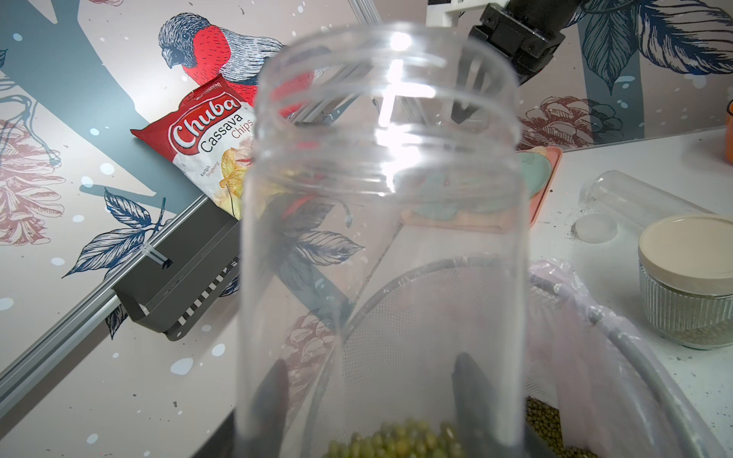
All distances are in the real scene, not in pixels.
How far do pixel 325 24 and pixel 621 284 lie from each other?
2.609 feet

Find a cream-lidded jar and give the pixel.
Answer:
(686, 277)

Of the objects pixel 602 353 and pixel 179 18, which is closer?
pixel 602 353

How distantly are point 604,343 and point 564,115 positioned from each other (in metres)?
0.69

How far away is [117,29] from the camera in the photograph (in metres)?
0.43

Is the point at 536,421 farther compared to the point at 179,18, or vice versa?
the point at 179,18

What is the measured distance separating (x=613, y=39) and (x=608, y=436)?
652 mm

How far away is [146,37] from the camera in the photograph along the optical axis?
451mm

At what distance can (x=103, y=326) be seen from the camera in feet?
1.36

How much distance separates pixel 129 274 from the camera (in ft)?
1.28

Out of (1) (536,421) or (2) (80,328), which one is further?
(2) (80,328)

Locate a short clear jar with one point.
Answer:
(380, 199)

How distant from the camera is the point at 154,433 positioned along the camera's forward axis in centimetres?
45.5

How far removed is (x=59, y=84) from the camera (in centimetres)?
38.8

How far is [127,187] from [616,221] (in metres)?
0.84

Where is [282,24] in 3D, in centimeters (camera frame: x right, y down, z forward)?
(-19.1, -43.1, 59.5)

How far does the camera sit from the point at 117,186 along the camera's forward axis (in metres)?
0.43

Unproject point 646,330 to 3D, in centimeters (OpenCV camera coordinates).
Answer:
(36.9, 13.1, 33.6)

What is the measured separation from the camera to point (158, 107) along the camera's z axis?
18.16 inches
